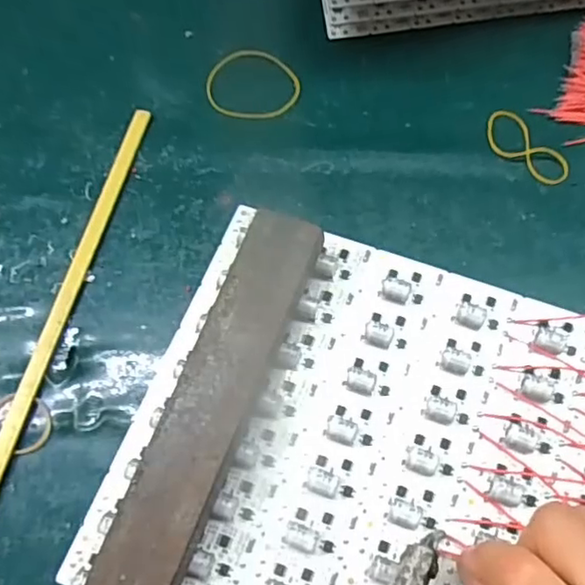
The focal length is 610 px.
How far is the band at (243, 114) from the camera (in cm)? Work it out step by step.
Endpoints: (205, 84), (301, 84)
Physical span ≈ 5.6 cm
Apparent span = 301 - 205 = 96 px
Depth = focal length × physical span / apparent span = 610 × 5.6 / 96 = 35.6 cm
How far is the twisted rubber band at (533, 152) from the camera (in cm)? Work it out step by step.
Endpoints: (489, 116), (562, 183)
Physical span ≈ 5.6 cm
Apparent span = √((562 - 489)² + (183 - 116)²) = 99 px
Depth = focal length × physical span / apparent span = 610 × 5.6 / 99 = 34.5 cm
